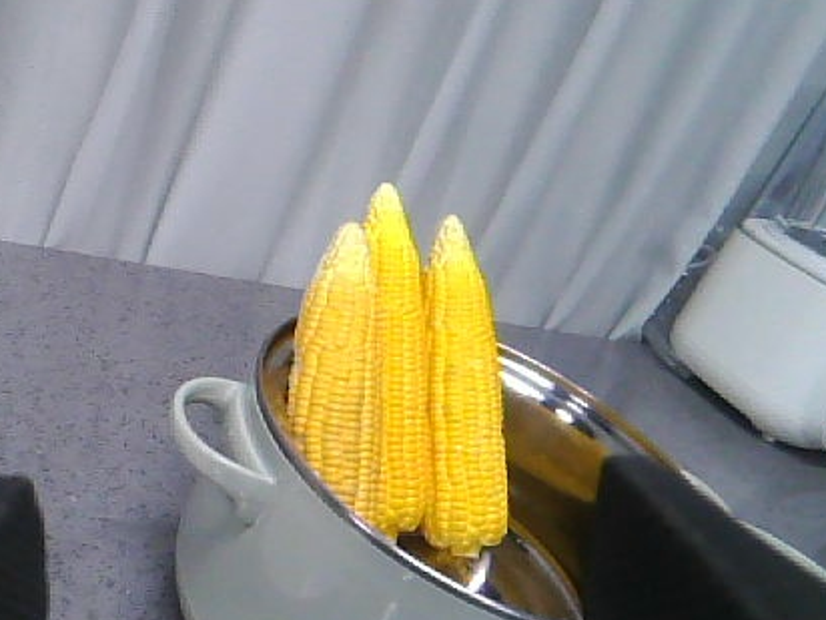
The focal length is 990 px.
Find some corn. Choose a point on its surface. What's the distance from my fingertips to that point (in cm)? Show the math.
Where the fingertips would meet: at (317, 531), depth ≈ 12.0 cm
Corn: at (466, 520), depth ≈ 49.4 cm
Ahead = object depth - fingertip depth = 49.4 - 12.0 = 37.4 cm
Right of the fingertips ≈ 7.5 cm
Down from the fingertips ≈ 8.7 cm
Distance = √(ahead² + right² + down²) = √(37.4² + 7.5² + 8.7²) = 39.1 cm
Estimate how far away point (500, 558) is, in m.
0.53
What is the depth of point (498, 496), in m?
0.50
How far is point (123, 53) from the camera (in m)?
0.71
